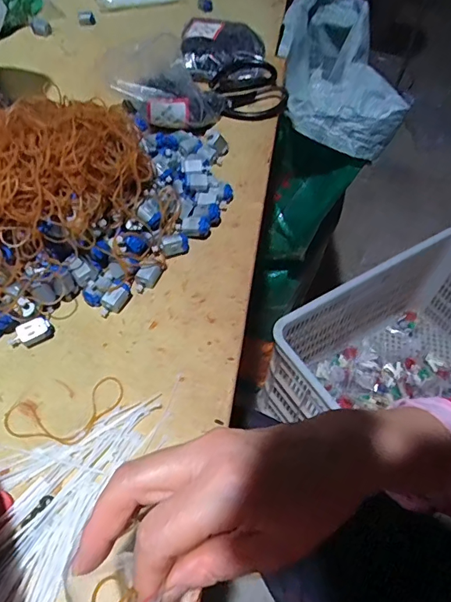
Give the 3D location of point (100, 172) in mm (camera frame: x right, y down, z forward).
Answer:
(-112, -115, 413)

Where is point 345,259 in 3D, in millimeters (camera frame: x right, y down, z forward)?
(456, -155, 1757)

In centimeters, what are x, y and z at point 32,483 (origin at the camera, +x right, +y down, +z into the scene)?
(-14.1, 13.4, 32.5)

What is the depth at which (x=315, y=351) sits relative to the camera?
3.789 ft

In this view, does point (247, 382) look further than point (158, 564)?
Yes

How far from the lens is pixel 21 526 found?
306mm

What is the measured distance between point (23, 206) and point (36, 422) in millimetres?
183

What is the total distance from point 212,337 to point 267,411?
72.7 cm

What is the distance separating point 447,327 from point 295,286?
57.7cm

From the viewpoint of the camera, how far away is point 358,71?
69.0 centimetres

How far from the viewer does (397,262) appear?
1.084 m

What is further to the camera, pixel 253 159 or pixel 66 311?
pixel 253 159

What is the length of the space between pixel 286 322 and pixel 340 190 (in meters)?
0.307

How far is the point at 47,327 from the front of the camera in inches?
15.58

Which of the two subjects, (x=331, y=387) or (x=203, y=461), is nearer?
(x=203, y=461)

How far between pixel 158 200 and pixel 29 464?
27.7 cm

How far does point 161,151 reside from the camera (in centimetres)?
50.9

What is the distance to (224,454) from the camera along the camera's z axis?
20.4 cm

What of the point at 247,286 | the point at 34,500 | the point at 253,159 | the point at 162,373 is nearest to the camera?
the point at 34,500

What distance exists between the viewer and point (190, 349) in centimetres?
39.8

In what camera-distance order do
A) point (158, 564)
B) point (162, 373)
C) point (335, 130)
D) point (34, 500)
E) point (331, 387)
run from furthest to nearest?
point (331, 387) → point (335, 130) → point (162, 373) → point (34, 500) → point (158, 564)

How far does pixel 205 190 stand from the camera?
492 millimetres

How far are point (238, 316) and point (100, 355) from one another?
128mm
